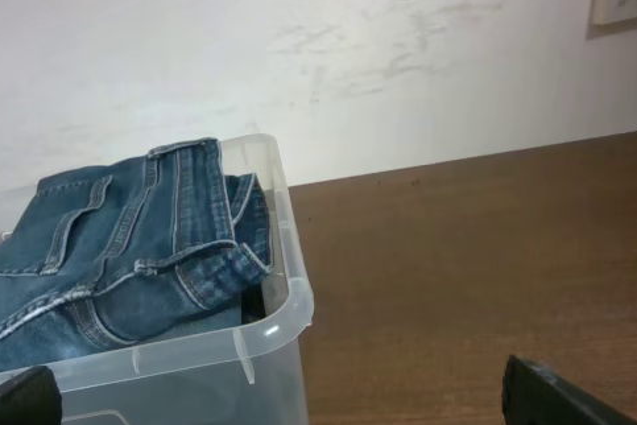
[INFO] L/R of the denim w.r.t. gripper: left
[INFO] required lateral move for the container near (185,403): left
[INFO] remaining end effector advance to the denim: 0.152 m
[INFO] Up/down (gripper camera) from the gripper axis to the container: down
